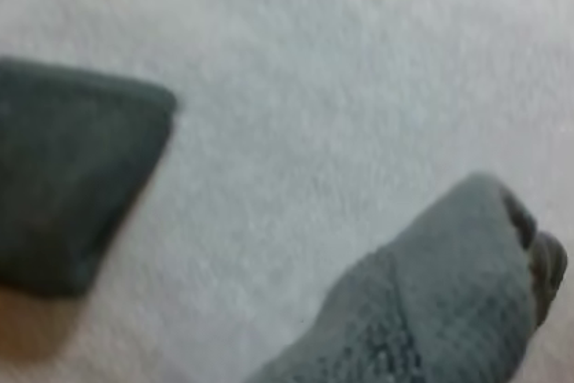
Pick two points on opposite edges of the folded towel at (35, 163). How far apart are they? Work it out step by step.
Real size: about 13.8 cm
Endpoints: (5, 282), (61, 66)
Apparent size = sqrt((61 - 5)^2 + (282 - 66)^2) = 223 px
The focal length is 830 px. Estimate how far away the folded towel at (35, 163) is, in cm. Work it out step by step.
Depth = focal length * real size / apparent size = 830 * 13.8 / 223 = 51.4 cm
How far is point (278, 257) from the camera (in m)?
0.47
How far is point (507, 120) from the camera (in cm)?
49.0
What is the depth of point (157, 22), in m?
0.54
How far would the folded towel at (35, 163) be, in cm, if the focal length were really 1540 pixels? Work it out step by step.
Depth = focal length * real size / apparent size = 1540 * 13.8 / 223 = 95.3 cm
